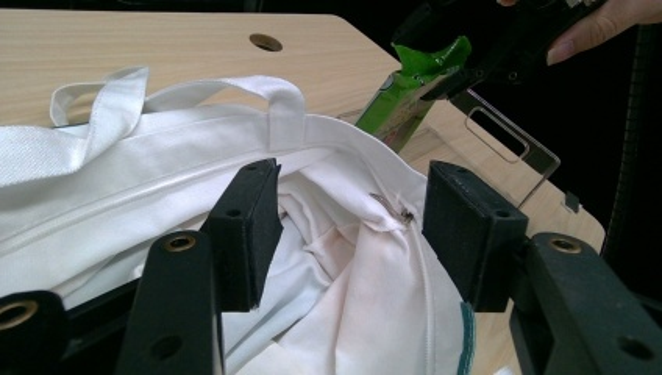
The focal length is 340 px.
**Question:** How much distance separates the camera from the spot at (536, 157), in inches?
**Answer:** 16.3

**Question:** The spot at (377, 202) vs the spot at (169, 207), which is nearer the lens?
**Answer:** spot at (169, 207)

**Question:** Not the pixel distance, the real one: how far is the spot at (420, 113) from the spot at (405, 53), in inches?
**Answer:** 2.8

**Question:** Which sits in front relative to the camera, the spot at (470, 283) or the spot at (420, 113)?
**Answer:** spot at (470, 283)

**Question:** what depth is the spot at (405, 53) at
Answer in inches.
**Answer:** 9.8

